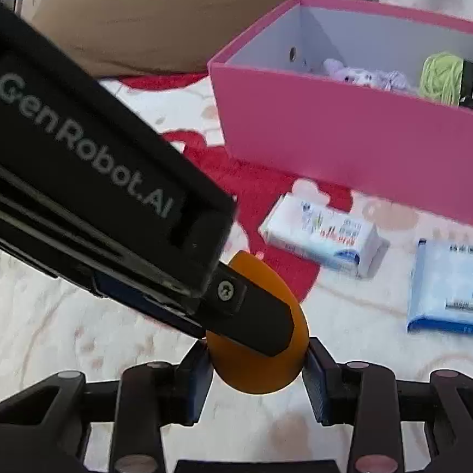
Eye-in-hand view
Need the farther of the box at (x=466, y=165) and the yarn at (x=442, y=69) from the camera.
The yarn
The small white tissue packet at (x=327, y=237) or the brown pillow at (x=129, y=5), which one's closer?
The small white tissue packet
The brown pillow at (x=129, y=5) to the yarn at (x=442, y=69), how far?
45.4 cm
